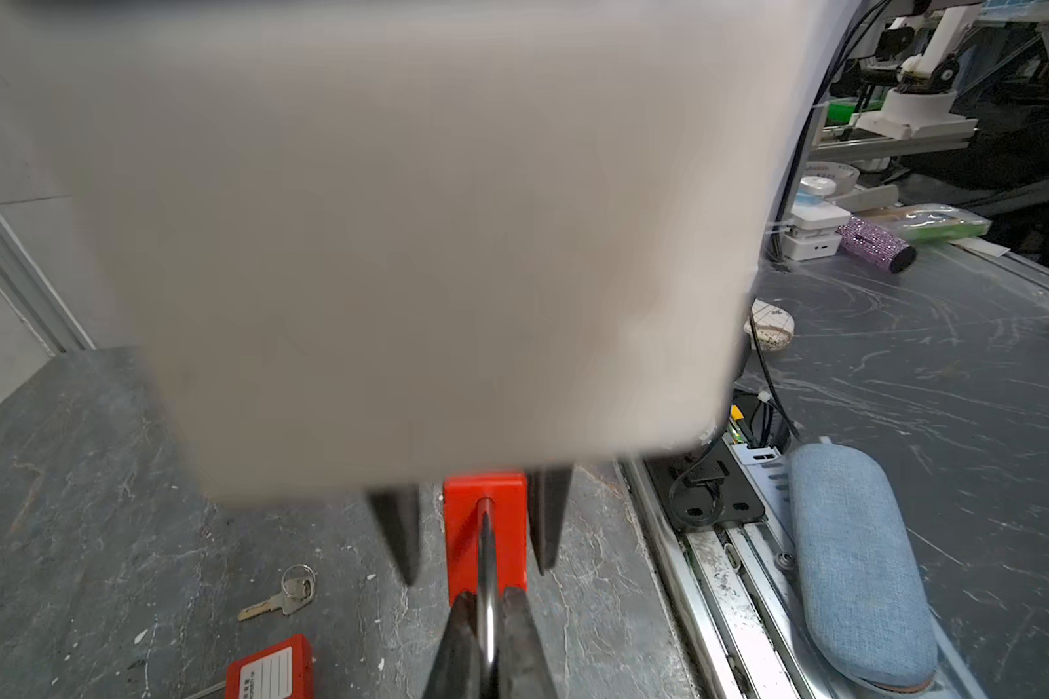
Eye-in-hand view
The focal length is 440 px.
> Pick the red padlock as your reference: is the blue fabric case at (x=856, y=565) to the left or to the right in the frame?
right
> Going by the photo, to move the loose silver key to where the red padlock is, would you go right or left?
right
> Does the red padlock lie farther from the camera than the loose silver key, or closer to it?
closer
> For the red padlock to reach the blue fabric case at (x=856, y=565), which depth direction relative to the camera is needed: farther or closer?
farther
